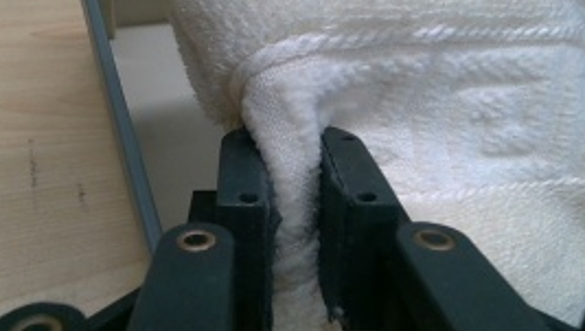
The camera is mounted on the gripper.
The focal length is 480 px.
- greater camera distance (pixel <399, 3>, pixel <577, 237>): Pixel <577, 237>.
- deeper of pixel <375, 204> and pixel <36, 134>: Pixel <36, 134>.
- pixel <299, 169> camera range: 9.5 cm.
- pixel <375, 204>–pixel <399, 3> distance: 5.9 cm.
